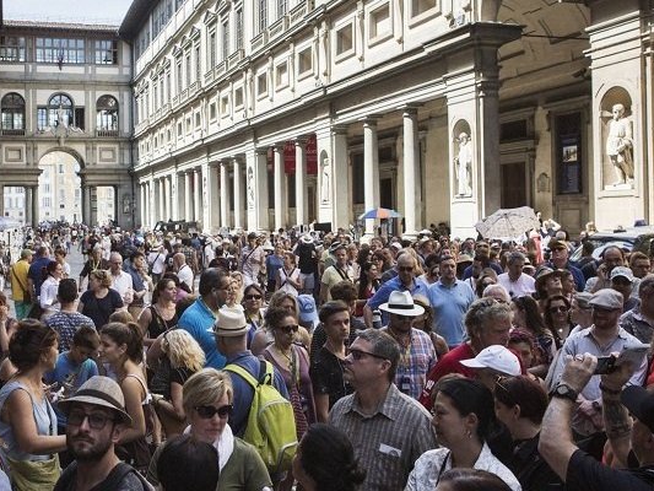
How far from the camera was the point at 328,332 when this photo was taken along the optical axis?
249 inches

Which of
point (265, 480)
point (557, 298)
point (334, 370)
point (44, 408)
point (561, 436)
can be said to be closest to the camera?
point (561, 436)

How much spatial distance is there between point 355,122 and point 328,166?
254cm

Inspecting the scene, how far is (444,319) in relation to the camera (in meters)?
9.20

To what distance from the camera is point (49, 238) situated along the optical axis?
47.9 m

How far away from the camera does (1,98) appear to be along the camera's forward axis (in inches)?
3029

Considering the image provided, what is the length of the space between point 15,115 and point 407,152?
59743mm

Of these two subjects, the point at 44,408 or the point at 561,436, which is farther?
the point at 44,408

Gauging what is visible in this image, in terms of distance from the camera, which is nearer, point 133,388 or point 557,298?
point 133,388

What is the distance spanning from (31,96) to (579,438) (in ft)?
261

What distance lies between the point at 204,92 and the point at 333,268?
41587 millimetres

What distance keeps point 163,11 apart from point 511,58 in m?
42.3

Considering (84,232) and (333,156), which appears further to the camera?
(84,232)

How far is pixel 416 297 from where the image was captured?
8184 mm

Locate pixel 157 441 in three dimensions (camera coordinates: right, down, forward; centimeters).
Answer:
(-118, 136, 599)

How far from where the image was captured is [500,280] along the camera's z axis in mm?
10825

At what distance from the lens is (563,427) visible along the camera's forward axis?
11.4ft

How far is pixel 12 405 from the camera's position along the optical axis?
4.84 m

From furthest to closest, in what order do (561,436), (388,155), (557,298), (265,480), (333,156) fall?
(388,155) → (333,156) → (557,298) → (265,480) → (561,436)

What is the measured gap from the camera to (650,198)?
18.3 m

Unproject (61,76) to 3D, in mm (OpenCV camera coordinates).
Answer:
(-24334, -15495, 78636)

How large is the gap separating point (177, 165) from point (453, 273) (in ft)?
178

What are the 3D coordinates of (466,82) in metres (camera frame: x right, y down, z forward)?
(3.80, -4.42, 23.62)
